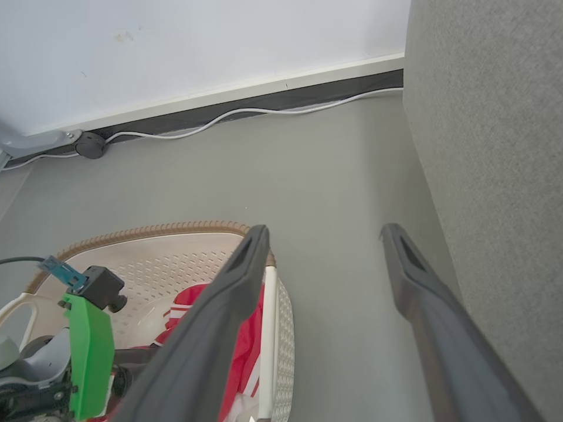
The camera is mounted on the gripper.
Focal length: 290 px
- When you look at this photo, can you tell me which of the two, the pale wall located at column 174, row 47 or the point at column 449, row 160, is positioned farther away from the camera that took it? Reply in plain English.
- The pale wall located at column 174, row 47, by depth.
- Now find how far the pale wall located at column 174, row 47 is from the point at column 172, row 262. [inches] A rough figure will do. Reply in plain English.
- It comes to 14 inches.
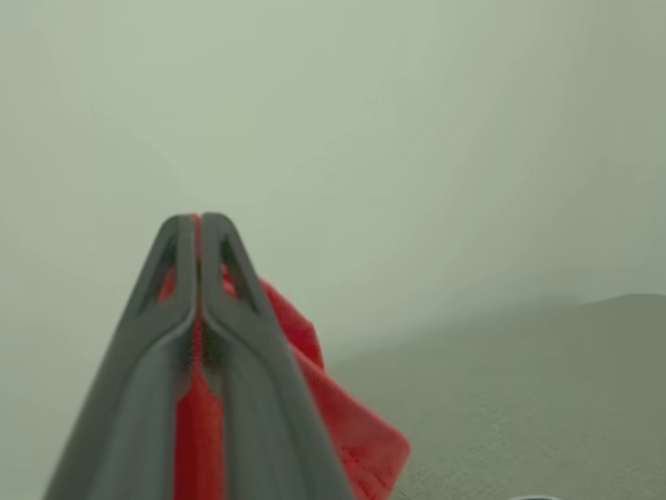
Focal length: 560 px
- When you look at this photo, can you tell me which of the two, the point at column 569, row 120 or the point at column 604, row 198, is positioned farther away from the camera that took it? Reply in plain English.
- The point at column 604, row 198, by depth.
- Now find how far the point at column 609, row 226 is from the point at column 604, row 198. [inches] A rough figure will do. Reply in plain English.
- It comes to 3 inches.
